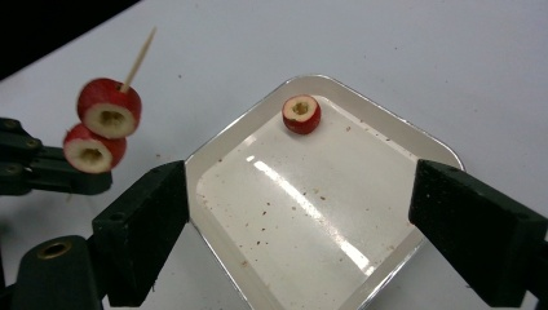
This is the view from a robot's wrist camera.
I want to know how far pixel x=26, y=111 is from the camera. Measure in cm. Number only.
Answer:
33
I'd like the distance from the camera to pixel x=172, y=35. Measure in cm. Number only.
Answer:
35
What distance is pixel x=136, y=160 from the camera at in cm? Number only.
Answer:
25
